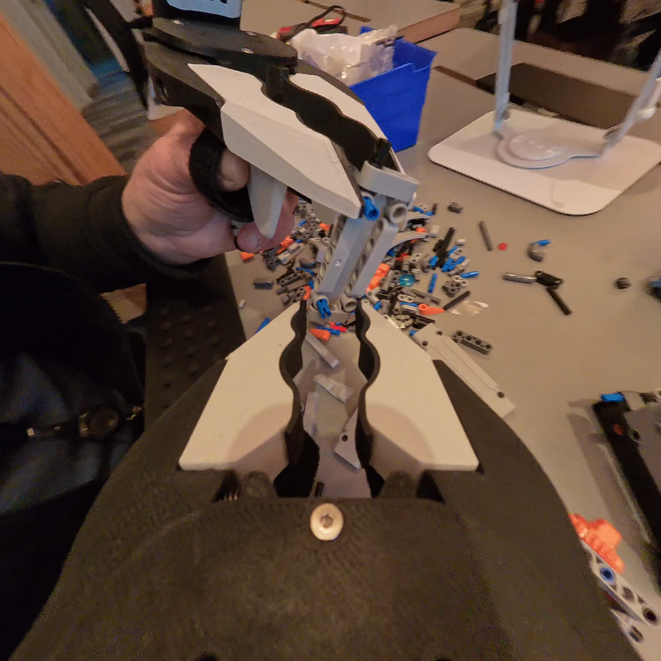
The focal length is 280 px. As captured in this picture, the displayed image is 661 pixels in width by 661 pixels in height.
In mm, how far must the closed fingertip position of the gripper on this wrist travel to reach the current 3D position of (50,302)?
256

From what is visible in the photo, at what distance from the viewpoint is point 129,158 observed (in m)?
2.514

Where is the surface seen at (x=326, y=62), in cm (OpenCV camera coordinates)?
(-0.6, -37.8, 39.2)

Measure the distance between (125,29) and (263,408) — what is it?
2.370m

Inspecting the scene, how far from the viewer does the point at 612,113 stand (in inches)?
14.86

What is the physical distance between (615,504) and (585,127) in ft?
1.485

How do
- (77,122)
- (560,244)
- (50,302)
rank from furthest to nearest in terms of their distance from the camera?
1. (77,122)
2. (560,244)
3. (50,302)

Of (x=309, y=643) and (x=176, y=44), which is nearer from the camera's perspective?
(x=309, y=643)

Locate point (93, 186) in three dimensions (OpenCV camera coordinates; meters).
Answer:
(-0.226, -0.137, 0.265)

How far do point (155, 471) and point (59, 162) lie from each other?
736 mm

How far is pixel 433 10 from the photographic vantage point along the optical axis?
0.651m

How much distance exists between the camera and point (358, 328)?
12.5 centimetres

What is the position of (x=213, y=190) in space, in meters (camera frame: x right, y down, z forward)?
(-0.057, -0.069, 0.136)

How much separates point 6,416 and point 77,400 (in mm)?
46

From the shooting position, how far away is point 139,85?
1.542m

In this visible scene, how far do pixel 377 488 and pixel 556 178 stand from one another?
39.3 centimetres

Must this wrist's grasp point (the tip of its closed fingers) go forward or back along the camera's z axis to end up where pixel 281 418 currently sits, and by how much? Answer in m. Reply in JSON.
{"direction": "back", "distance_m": 0.080}

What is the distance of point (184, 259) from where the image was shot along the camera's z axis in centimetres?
23.2

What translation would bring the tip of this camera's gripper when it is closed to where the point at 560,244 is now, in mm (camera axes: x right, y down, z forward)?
(232, -72, 127)

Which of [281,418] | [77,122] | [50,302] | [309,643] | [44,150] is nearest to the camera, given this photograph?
[309,643]

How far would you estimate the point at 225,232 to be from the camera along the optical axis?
210 millimetres

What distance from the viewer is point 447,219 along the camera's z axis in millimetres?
329

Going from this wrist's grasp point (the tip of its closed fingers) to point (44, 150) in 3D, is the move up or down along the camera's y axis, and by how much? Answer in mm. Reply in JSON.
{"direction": "up", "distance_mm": 307}

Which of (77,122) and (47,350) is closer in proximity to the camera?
(47,350)

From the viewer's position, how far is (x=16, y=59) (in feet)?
1.505

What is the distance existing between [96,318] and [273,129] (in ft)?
0.886

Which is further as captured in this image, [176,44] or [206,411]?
[176,44]
